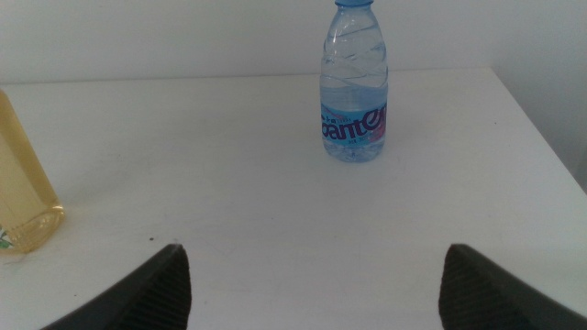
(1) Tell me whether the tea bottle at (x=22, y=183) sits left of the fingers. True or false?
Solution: True
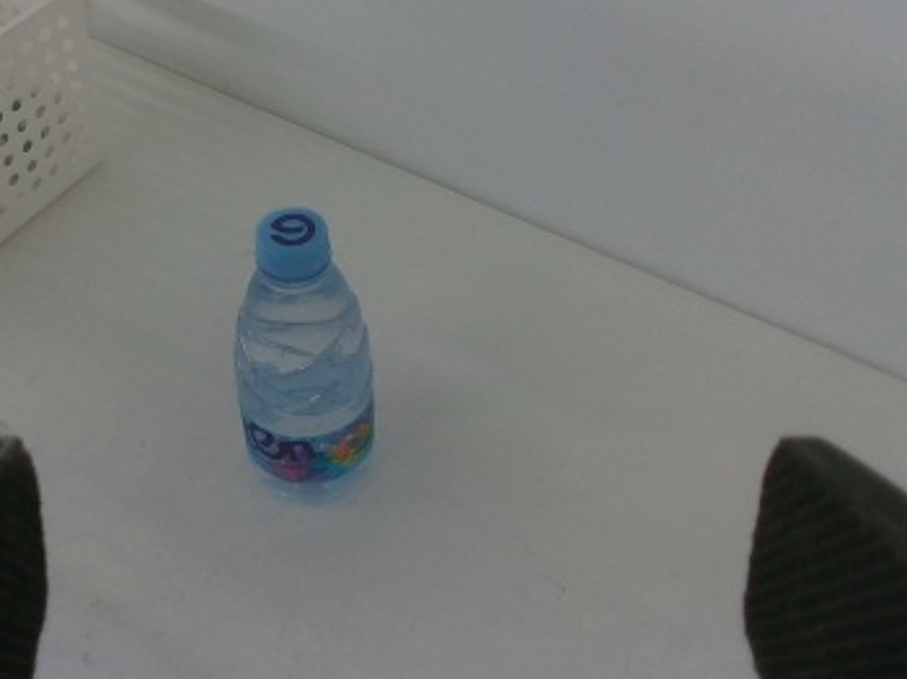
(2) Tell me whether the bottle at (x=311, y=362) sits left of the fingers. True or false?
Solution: True
